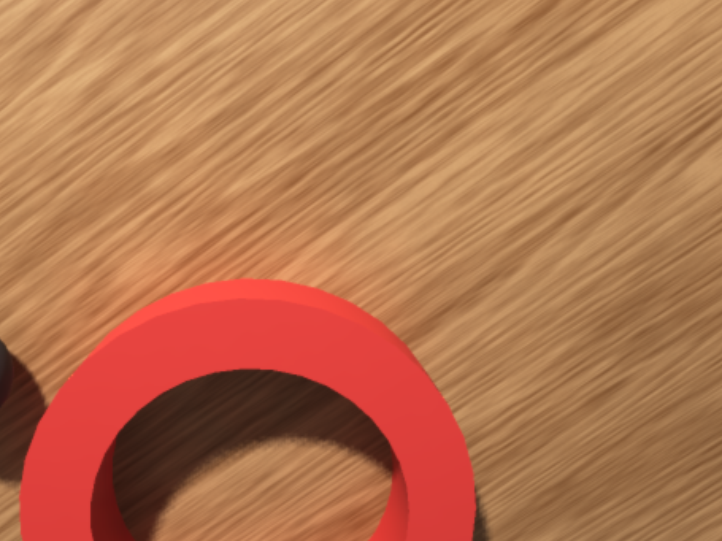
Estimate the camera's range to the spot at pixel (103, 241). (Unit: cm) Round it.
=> The camera is 18 centimetres from the spot at pixel (103, 241).
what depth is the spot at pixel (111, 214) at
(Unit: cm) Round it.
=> It's roughly 18 centimetres from the lens.
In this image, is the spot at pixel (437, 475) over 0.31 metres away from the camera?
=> Nope
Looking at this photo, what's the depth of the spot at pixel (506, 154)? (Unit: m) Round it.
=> The camera is 0.18 metres from the spot at pixel (506, 154).
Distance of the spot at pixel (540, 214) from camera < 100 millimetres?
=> Nope
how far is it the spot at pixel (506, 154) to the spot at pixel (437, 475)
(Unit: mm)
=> About 81 millimetres, straight-line.
